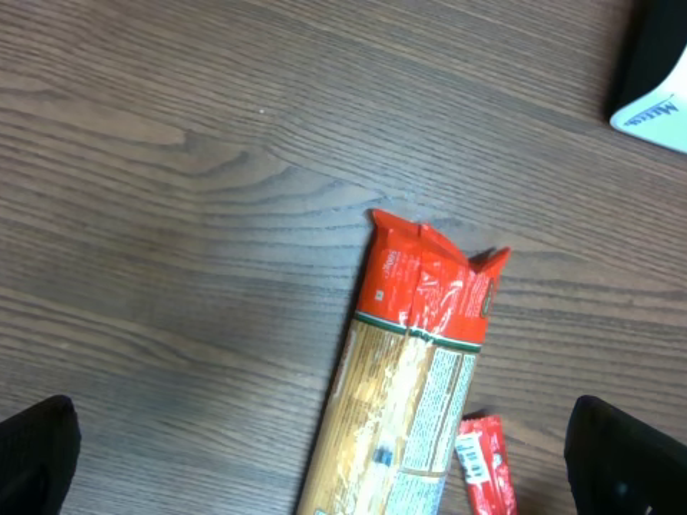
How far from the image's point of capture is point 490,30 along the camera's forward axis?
32.2 centimetres

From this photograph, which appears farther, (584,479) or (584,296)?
(584,296)

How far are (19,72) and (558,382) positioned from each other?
40.5cm

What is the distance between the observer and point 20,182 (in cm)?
26.5

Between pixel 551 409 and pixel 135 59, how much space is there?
0.36 meters

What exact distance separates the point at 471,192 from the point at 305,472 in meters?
0.22

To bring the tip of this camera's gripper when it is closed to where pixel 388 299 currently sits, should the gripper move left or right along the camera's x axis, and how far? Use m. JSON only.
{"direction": "right", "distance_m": 0.033}

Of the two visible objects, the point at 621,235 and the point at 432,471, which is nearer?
the point at 432,471

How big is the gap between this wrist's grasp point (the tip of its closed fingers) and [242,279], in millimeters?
206

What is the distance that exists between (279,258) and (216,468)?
0.460ft

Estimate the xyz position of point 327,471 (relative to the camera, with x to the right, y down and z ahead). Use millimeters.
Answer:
(-10, 130, 280)

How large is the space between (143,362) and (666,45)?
37.6 cm

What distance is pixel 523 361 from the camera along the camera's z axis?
1.083ft

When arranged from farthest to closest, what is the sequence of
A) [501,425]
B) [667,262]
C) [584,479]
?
[667,262] → [501,425] → [584,479]

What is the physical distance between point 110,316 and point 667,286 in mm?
387

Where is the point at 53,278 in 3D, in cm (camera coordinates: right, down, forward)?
(-17.6, 1.3, 26.9)

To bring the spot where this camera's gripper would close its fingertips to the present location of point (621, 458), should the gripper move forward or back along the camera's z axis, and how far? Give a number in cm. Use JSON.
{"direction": "back", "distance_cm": 1.8}

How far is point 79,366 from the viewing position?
27.3 centimetres

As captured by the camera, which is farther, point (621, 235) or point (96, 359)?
point (621, 235)

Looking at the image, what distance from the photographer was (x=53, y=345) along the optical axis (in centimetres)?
27.0

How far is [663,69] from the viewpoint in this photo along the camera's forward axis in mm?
287

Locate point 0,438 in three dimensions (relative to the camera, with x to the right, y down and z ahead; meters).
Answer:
(-0.055, 0.029, 0.071)

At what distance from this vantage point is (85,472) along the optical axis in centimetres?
27.4

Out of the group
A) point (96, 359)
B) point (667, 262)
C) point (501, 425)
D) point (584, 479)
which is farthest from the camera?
point (667, 262)

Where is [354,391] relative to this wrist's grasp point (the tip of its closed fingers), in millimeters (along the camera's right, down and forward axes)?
(13, 46, 185)

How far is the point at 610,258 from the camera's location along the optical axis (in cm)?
34.2

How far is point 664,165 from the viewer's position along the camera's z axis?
350 mm
